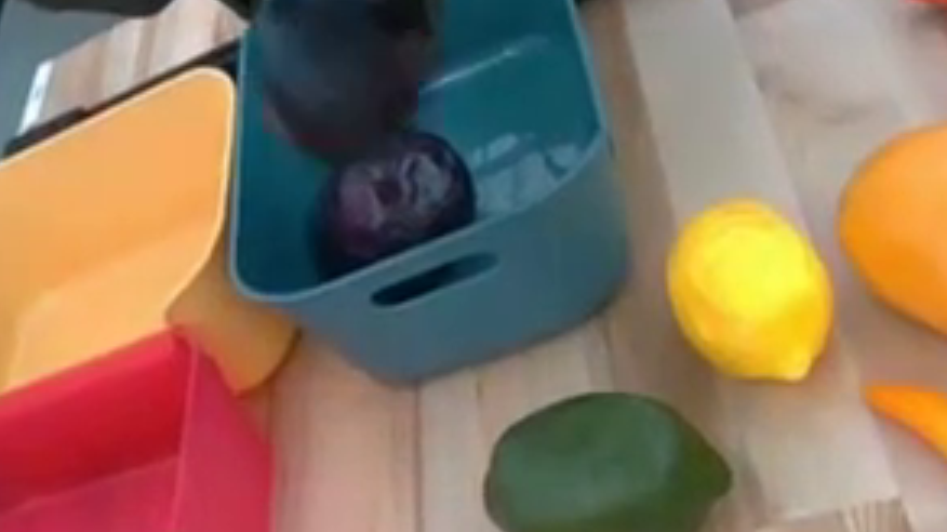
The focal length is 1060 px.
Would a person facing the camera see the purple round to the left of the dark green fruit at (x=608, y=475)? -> no
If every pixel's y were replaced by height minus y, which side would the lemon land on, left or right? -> right
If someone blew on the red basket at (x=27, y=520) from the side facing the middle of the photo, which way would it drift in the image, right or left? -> left
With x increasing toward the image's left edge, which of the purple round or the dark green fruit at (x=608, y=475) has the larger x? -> the purple round
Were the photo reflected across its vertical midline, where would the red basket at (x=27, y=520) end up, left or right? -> right
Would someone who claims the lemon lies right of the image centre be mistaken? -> no
